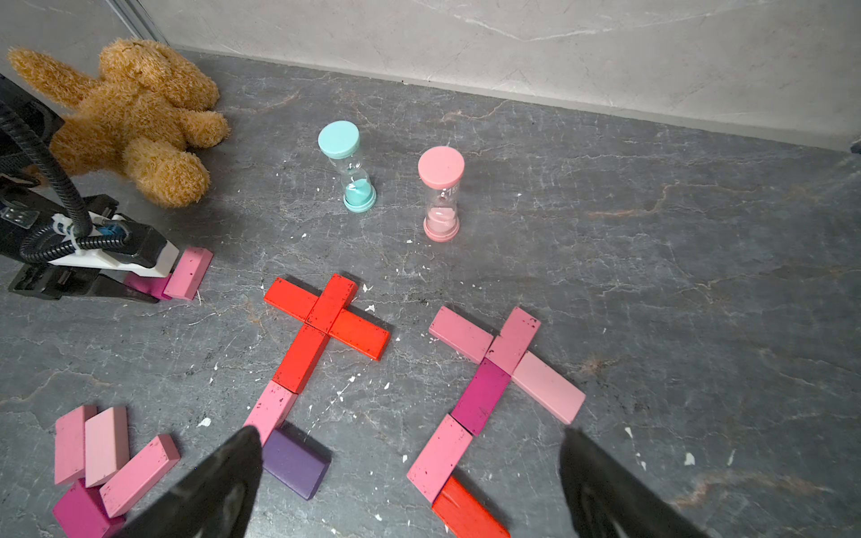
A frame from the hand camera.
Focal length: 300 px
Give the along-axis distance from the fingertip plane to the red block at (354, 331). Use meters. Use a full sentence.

The forward distance from the fingertips along the gripper's axis to the red block at (354, 331) is 0.192 m.

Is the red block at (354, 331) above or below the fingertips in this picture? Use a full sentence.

The red block at (354, 331) appears above the fingertips in the picture.

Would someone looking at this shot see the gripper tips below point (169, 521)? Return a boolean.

False.

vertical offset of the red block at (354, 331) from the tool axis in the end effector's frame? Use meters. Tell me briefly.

Shift 0.107 m down.

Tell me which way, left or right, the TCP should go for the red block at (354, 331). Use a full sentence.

To reach the red block at (354, 331), the hand has to go left.

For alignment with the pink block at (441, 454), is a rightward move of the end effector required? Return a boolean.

True

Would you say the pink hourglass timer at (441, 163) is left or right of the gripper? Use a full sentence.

In the photo, the pink hourglass timer at (441, 163) is found to the right of the gripper.

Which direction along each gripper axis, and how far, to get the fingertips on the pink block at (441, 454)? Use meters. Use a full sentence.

It's 0.022 m to the right, 0.166 m down and 0.106 m forward in the gripper's frame.

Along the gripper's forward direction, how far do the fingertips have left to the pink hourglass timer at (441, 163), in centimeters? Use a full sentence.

Depth-wise, along the approach, the pink hourglass timer at (441, 163) lies in front of the fingers by 23.6 cm.

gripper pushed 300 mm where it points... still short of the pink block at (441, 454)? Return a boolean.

False

